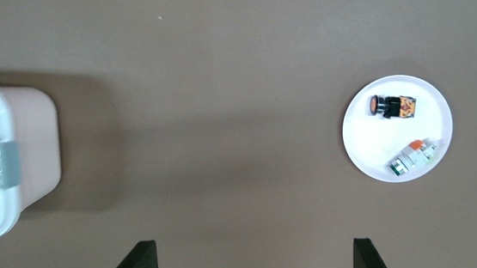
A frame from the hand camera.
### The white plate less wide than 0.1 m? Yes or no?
No.

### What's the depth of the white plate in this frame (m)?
0.583

